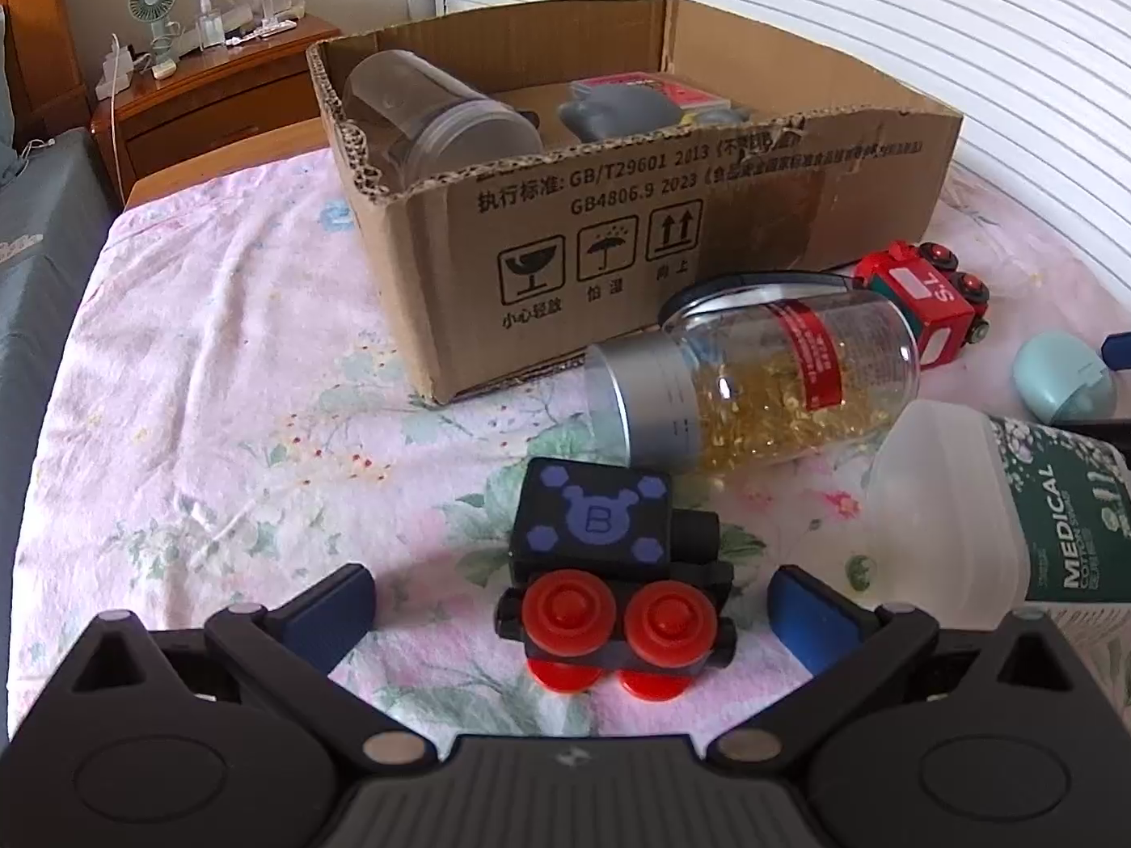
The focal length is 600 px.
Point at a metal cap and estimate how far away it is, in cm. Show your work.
Position in the image: (643, 412)
Opposite edges: (632, 335), (652, 468)
Apparent size = √((652 - 632)² + (468 - 335)²) = 134 px
Real size ≈ 3.4 cm
Distance from the camera = focal length · real size / apparent size = 600 · 3.4 / 134 = 15.2 cm
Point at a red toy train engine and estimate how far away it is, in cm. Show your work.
Position in the image: (621, 580)
Opposite edges: (511, 569), (727, 597)
Apparent size = √((727 - 511)² + (597 - 569)²) = 218 px
Real size ≈ 4.9 cm
Distance from the camera = focal length · real size / apparent size = 600 · 4.9 / 218 = 13.5 cm
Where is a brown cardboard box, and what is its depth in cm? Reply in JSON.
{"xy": [504, 266], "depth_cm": 15.8}
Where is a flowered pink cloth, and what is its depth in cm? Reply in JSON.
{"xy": [239, 437], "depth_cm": 18.0}
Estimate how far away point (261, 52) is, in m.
0.768
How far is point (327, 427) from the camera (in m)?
0.180
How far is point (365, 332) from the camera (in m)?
0.213
